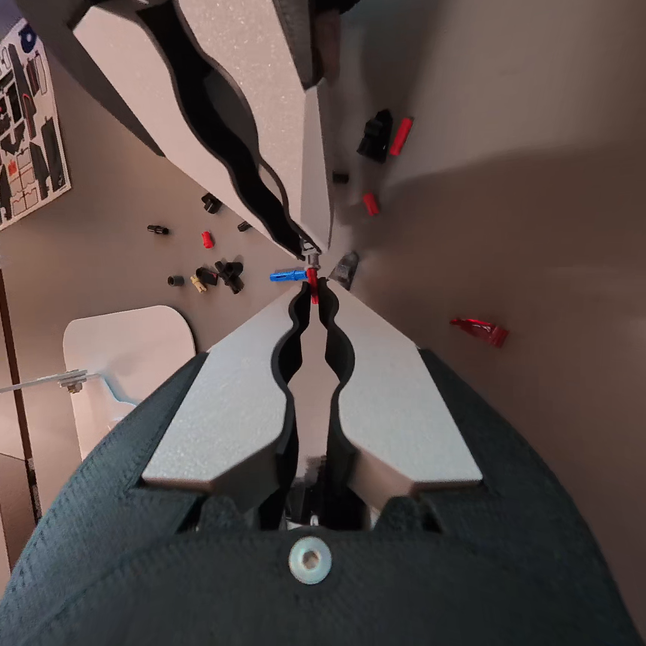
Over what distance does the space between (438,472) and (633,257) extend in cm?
12.4

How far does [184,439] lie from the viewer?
0.070m

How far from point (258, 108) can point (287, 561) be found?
0.371 feet

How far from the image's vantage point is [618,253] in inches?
5.19

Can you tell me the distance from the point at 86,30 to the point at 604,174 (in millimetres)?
179

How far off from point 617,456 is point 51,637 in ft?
0.584

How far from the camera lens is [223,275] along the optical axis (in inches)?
8.31

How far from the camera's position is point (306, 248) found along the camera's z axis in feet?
0.494

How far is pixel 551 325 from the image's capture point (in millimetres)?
144

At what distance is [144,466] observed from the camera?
65mm

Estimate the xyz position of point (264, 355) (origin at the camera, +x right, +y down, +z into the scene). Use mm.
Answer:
(-16, 9, 93)

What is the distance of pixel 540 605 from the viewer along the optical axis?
1.81 inches

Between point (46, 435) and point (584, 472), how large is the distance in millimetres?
447

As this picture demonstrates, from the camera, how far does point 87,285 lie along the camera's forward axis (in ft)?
0.938

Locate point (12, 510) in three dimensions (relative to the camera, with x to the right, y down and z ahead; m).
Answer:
(-0.378, 0.227, 0.410)

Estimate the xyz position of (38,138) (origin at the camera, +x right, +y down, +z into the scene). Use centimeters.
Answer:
(-25.0, -16.2, 29.4)

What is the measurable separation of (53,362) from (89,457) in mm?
338

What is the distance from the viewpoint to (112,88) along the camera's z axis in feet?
0.361
